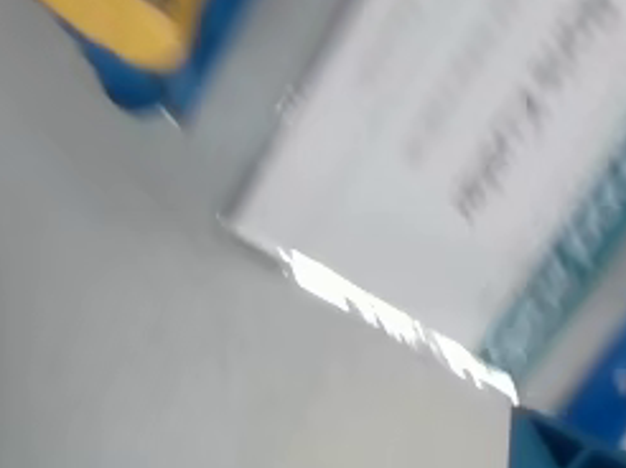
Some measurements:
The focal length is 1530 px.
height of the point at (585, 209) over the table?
0.0 cm.
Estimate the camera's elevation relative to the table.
30.4 cm.
